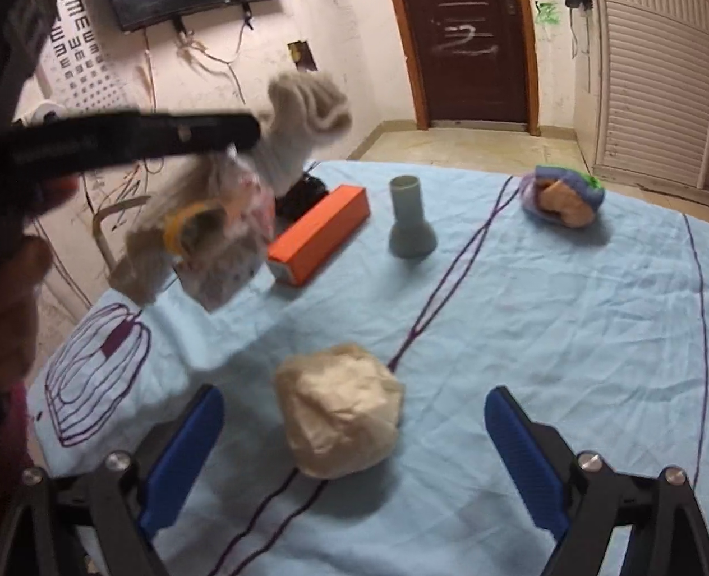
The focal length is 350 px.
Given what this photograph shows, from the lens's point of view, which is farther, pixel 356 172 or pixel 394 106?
pixel 394 106

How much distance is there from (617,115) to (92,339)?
2072 mm

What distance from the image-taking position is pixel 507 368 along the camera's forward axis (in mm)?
149

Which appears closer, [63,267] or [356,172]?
[356,172]

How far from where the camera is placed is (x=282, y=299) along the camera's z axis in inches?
8.52

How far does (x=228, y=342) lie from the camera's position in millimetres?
198

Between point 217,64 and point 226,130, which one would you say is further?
point 217,64

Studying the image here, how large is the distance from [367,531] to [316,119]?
0.172m

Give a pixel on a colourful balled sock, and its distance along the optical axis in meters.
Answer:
(563,203), 0.195 meters

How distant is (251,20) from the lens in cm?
111.4

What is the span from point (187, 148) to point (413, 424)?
14.9 cm

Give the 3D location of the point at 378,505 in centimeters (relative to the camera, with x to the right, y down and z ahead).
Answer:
(1.0, 8.6, 11.7)

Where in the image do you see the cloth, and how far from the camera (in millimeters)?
(305,102), 134 millimeters

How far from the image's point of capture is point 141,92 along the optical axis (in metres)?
0.793

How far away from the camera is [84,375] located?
0.671ft

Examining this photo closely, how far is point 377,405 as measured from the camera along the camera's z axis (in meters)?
0.118

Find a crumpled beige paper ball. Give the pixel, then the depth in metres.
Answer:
(339, 408), 0.116 metres

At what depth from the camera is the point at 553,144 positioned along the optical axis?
6.159 feet

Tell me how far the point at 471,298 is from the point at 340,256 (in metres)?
0.094

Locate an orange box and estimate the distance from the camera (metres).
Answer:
[318, 231], 0.228 metres

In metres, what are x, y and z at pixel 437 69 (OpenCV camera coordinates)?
(0.581, -1.533, 2.023)
